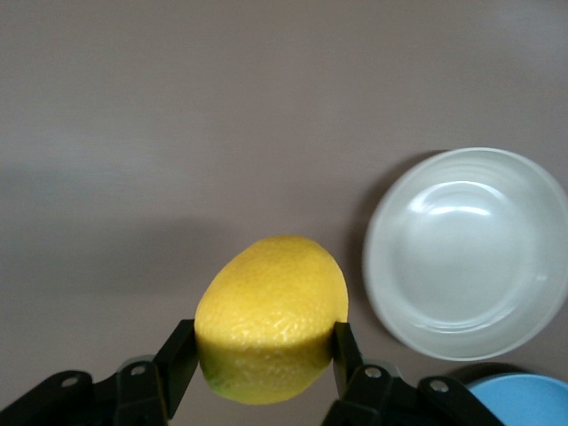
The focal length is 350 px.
Quick check: width of the lemon? Roughly is fine.

roughly 7 cm

Estimate depth: the lemon. Roughly is fine.

roughly 12 cm

